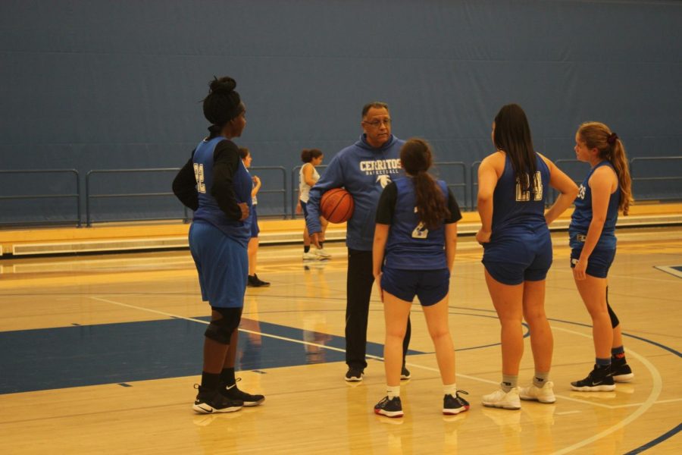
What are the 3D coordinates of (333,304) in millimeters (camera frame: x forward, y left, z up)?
(12070, 82, -878)

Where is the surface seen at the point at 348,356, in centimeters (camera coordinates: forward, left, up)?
(779, -6, -95)

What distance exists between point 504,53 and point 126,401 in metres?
21.3

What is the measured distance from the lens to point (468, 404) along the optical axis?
265 inches

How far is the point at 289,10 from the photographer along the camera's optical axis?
24.4m

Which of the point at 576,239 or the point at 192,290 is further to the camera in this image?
the point at 192,290

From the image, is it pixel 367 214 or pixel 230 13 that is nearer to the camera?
pixel 367 214

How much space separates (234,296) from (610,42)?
2325cm

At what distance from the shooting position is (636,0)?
28219 millimetres

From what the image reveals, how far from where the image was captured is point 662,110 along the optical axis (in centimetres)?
2866

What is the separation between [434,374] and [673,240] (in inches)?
563

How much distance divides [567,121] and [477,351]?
64.4 feet

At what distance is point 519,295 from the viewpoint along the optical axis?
663cm

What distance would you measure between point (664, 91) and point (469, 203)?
737cm

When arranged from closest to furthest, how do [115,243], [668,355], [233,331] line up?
[233,331] < [668,355] < [115,243]

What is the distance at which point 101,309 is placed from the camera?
39.5ft

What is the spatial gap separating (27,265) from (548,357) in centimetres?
1268

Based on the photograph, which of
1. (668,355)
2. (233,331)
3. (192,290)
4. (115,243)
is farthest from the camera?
(115,243)

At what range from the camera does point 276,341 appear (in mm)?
9586

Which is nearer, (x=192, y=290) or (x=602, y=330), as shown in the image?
(x=602, y=330)

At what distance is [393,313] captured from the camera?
6543 millimetres

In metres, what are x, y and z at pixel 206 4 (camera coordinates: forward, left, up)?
(23.47, 2.98, 4.95)

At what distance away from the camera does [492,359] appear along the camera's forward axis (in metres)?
8.48
